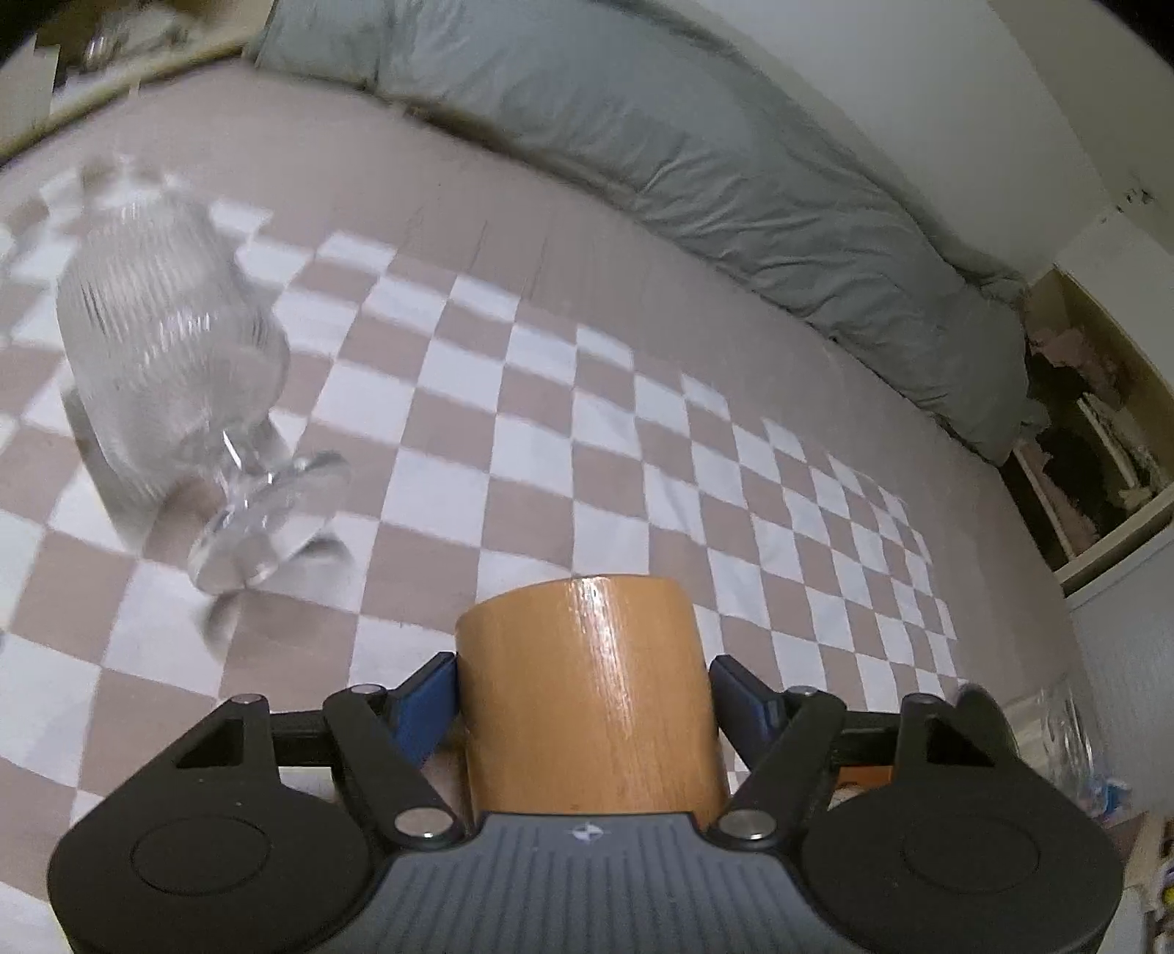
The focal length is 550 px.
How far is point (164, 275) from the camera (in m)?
0.115
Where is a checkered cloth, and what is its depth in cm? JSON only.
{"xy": [515, 448], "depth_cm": 25.0}
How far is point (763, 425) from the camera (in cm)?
39.8
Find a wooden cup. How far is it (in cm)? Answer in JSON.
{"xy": [585, 684], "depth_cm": 12.4}
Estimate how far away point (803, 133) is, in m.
0.845
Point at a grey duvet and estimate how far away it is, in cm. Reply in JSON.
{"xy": [617, 97], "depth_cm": 64.2}
